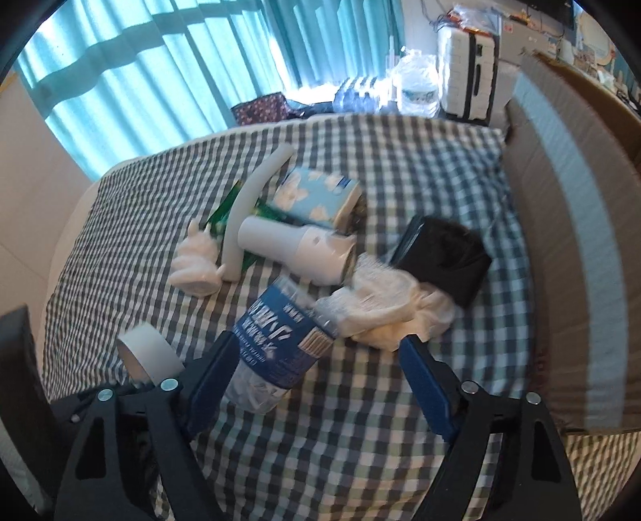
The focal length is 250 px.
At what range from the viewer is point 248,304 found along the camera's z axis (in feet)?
0.702

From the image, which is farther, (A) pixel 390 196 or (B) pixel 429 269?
(A) pixel 390 196

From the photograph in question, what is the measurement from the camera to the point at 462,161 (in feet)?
0.718

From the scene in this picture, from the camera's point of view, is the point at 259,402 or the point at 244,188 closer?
the point at 259,402

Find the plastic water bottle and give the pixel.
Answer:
(277, 341)

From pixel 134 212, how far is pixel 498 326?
1.691 ft

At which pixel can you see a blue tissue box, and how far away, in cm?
(317, 196), 21.1 cm

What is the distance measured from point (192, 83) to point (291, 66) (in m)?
0.993

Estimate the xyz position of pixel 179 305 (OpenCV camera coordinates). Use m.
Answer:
(-0.150, 0.038, 0.232)

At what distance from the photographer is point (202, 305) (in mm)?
226

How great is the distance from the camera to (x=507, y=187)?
0.650 feet

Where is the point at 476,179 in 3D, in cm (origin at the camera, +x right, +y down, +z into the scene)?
(15.7, -9.0, 20.2)

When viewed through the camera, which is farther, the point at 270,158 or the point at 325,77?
the point at 325,77

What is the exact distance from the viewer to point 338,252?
18.1 centimetres

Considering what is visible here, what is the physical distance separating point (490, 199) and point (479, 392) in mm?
198

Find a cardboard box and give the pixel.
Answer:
[561,241]

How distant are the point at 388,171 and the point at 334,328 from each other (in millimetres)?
179

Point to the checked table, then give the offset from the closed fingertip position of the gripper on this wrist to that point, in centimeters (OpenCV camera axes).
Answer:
(401,160), offset (8.9, -15.6, 11.6)

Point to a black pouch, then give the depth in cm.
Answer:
(445, 257), 15.9 cm

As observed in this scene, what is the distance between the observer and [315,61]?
4.566ft

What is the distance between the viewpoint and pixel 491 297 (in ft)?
0.530

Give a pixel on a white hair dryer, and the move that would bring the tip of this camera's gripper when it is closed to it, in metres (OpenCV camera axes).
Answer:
(297,249), offset (-0.019, -0.052, 0.060)

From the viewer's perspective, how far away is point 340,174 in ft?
0.819
